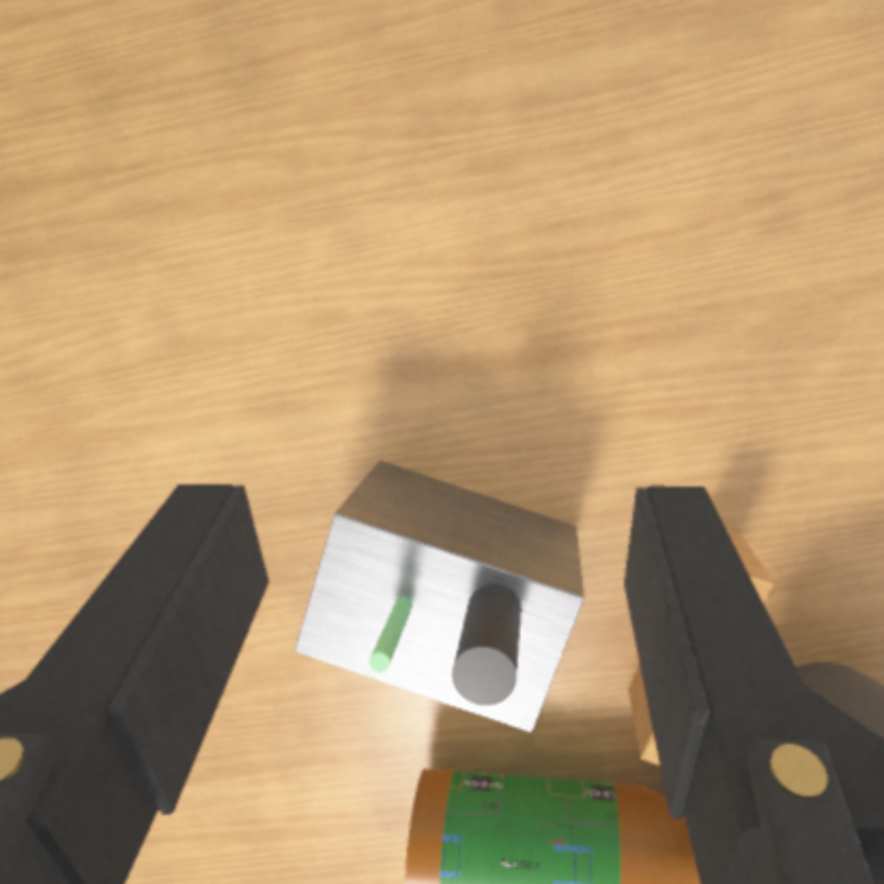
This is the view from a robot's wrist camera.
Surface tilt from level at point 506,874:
22 degrees
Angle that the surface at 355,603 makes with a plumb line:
90 degrees
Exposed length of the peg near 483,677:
1.6in
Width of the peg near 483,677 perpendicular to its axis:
0.8in
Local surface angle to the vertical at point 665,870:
49 degrees
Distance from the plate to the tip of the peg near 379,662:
1.4in
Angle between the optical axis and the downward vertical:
18 degrees
